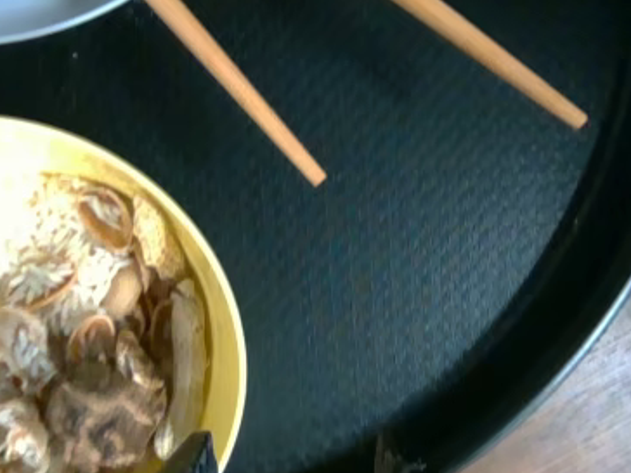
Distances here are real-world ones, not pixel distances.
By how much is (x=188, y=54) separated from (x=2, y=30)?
0.051 meters

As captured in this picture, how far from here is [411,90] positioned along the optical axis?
184 millimetres

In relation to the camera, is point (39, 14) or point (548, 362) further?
point (548, 362)

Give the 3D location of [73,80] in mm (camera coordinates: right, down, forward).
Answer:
(-73, -47, 170)

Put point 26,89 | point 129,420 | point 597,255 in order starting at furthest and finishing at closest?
1. point 597,255
2. point 26,89
3. point 129,420

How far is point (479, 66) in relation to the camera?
0.611 ft

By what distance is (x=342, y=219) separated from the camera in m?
0.185

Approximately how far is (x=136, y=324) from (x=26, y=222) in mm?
43

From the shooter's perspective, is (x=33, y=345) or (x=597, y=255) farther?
(x=597, y=255)

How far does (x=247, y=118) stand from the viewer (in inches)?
7.00

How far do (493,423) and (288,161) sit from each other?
4.23 inches

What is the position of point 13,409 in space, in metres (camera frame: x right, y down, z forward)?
(-0.084, 0.048, 0.151)

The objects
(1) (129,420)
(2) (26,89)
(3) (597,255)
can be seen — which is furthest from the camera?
(3) (597,255)

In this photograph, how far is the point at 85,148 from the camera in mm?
127

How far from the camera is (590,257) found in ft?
0.627

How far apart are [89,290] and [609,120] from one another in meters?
0.177

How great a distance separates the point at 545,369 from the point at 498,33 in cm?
11.0

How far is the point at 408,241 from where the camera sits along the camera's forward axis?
0.619 ft

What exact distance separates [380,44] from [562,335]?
0.112 m

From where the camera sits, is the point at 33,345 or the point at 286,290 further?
the point at 286,290

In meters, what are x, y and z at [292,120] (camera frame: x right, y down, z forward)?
(-0.008, -0.037, 0.180)

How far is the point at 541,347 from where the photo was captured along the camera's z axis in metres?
0.188

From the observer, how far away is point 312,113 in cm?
18.0
